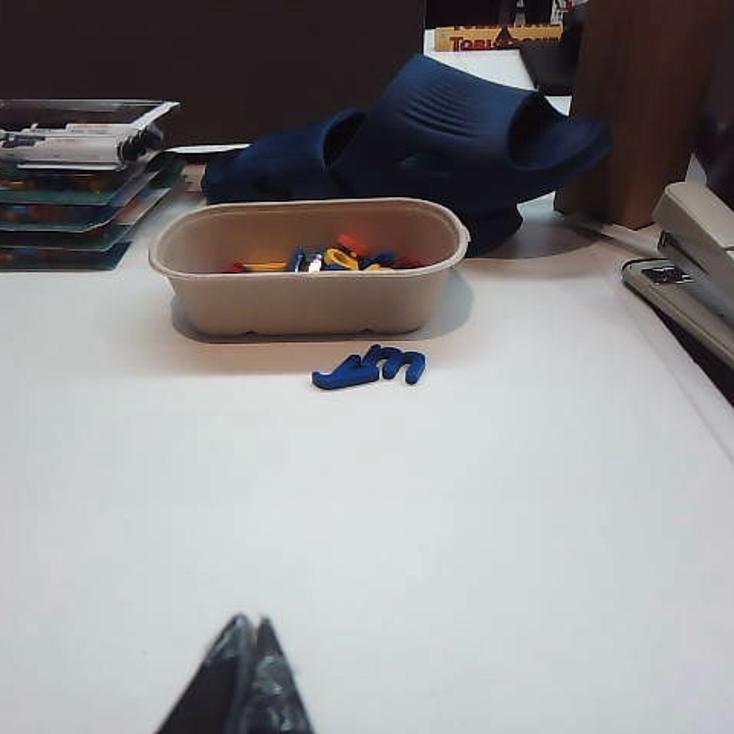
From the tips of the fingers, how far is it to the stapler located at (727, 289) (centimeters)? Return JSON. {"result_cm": 37.0}
